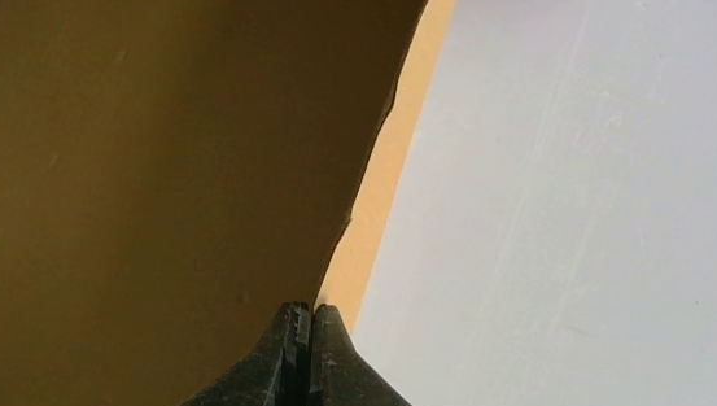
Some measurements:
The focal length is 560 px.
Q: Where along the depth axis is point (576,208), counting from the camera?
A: Approximately 21.1 inches.
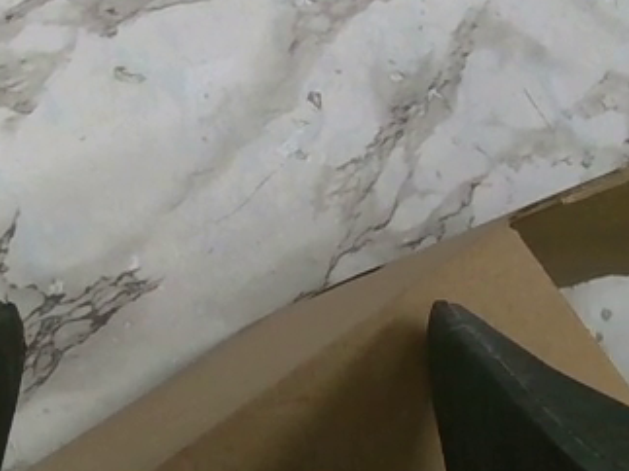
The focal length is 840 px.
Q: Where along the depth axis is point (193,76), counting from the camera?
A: Approximately 13.4 inches.
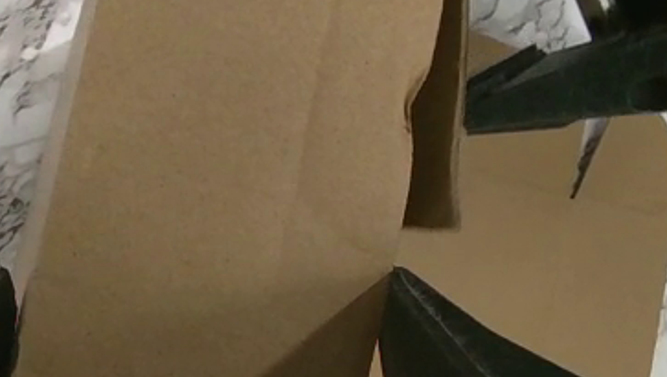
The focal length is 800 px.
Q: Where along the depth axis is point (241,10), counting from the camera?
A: Approximately 5.2 inches.
